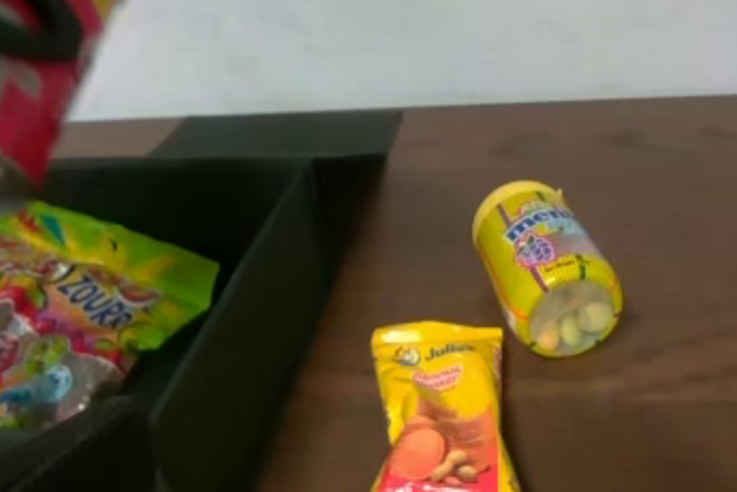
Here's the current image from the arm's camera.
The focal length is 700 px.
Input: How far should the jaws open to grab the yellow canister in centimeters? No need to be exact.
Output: Around 5 cm
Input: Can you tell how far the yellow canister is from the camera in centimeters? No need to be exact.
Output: Around 31 cm
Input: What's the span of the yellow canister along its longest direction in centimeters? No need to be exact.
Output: Around 10 cm
